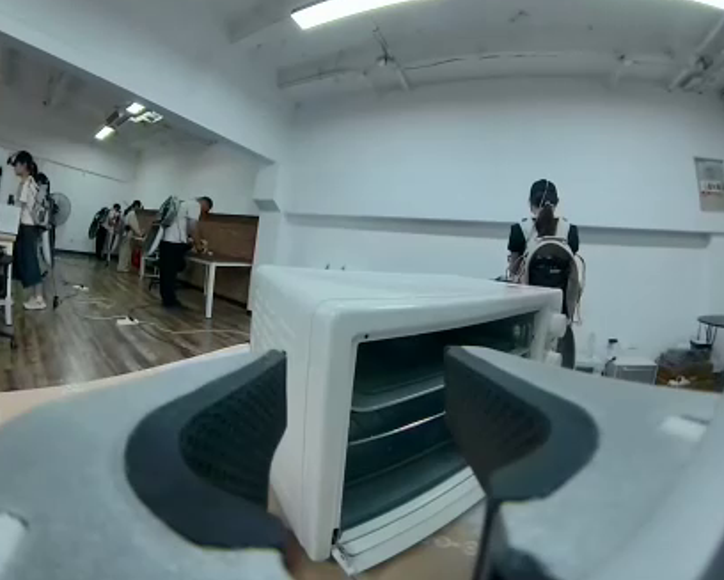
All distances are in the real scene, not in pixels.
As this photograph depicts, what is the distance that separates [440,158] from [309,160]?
1.740 m

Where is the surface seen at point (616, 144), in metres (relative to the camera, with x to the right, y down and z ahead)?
(2.568, -1.291, 1.754)

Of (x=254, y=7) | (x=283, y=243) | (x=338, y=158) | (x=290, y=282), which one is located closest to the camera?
(x=290, y=282)

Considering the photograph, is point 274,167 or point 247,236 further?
point 247,236

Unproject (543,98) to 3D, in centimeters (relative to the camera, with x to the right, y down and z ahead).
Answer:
(193.7, -190.7, 197.1)

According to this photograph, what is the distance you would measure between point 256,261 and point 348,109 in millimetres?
2447

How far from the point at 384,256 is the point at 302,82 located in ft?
8.056

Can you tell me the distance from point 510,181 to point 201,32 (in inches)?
141.65

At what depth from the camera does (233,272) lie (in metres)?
4.029

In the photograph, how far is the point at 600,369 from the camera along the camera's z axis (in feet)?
6.550

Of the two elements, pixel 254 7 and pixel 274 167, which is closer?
pixel 254 7

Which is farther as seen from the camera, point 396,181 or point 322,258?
point 322,258

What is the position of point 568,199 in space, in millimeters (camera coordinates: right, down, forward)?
(2014, -781, 2081)

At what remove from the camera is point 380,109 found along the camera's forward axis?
8.989 feet

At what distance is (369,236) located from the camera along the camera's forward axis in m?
3.072

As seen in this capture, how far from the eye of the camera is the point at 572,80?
5.879 feet

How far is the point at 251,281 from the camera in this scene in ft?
12.694

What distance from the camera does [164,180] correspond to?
15.000 feet

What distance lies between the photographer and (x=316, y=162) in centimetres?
318.0

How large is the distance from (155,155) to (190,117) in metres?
4.077

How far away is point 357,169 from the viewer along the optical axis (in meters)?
2.959

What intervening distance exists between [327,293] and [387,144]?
120.59 inches

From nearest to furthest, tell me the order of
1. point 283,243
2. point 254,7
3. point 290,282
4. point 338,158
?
point 290,282 < point 254,7 < point 338,158 < point 283,243
